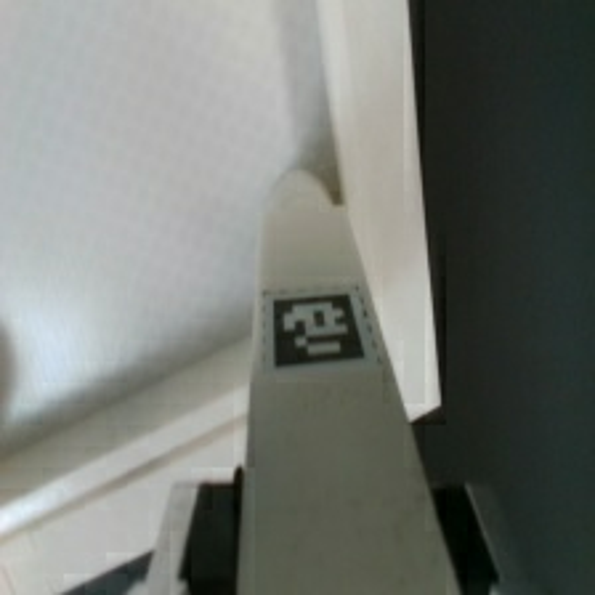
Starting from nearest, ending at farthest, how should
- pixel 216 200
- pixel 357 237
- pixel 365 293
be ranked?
1. pixel 365 293
2. pixel 357 237
3. pixel 216 200

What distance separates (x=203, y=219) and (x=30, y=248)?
7.2 cm

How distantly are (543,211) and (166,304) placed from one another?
0.551ft

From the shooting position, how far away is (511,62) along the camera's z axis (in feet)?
0.562

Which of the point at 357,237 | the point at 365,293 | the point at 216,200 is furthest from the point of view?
the point at 216,200

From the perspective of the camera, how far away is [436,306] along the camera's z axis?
19.3 centimetres

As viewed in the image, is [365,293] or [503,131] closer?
[365,293]

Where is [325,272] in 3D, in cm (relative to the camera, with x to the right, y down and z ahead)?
(0.6, -0.3, 11.1)

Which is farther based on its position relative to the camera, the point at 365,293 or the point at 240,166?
the point at 240,166

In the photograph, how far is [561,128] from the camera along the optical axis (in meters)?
0.179

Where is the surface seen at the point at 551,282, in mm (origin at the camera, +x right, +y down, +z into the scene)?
(115, -3, 194)

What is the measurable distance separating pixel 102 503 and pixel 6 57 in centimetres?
10.5

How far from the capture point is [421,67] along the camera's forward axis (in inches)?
6.67

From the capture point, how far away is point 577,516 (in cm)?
22.6

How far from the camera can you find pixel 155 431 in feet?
0.554

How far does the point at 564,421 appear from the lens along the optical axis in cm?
21.2

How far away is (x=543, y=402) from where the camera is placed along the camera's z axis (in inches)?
8.20

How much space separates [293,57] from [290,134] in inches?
0.67

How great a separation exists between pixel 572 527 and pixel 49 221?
0.271 meters

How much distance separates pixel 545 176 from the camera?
0.600ft

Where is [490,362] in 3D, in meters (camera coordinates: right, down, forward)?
(0.090, 0.019, 0.201)

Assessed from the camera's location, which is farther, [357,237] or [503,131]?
[503,131]

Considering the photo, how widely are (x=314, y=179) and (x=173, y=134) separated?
0.058 metres
